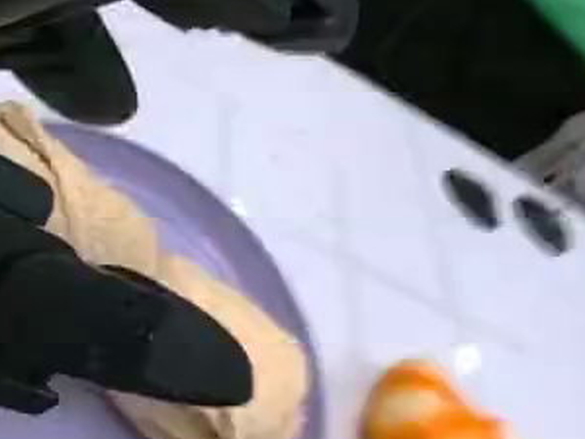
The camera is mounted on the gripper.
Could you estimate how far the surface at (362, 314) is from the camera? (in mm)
428 millimetres
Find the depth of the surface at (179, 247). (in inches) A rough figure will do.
14 inches
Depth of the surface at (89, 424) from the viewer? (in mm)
282 millimetres
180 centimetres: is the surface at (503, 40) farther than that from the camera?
no
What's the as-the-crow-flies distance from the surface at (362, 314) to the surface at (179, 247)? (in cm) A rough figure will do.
12 centimetres
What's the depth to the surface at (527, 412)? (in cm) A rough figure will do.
46 centimetres
